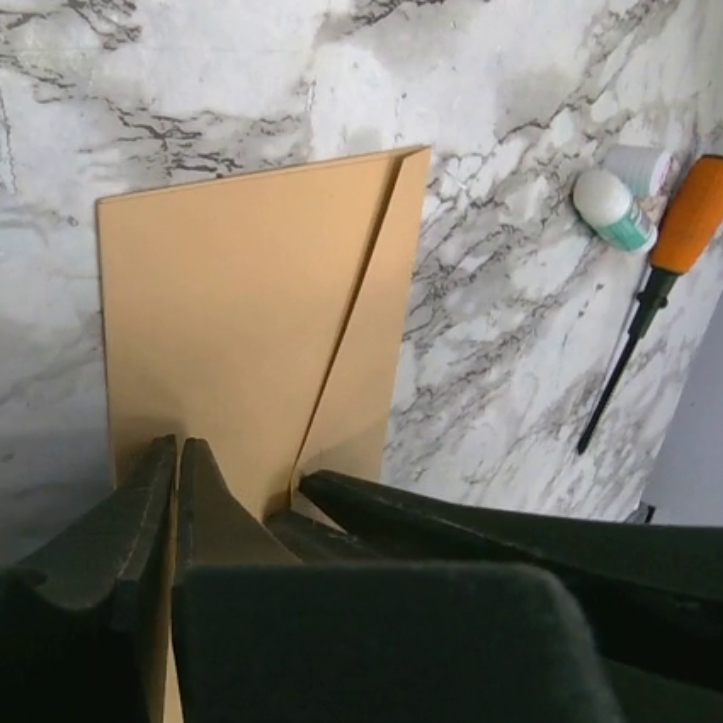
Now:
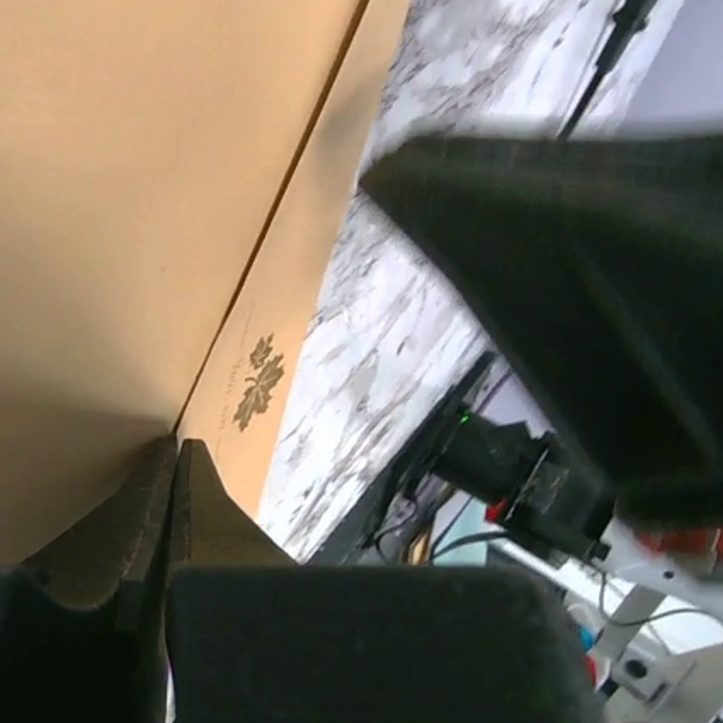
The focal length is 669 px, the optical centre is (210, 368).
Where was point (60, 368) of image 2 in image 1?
hidden
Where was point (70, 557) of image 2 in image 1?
on the gripper
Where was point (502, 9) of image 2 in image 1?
[518, 289]
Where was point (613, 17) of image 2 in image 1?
[637, 297]
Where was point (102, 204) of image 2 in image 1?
[223, 393]
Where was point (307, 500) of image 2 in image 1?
hidden
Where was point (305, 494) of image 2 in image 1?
hidden
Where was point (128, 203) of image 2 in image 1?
[238, 395]
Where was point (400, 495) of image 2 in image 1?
out of view
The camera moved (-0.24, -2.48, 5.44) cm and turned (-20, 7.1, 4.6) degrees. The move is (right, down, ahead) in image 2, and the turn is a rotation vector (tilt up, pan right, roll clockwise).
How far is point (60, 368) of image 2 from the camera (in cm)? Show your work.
Same point in image 1: hidden, so can't triangulate
Depth ≈ 10.8 cm
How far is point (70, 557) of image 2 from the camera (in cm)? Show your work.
Same point in image 1: it moves with the camera, so can't triangulate
Depth ≈ 8.2 cm
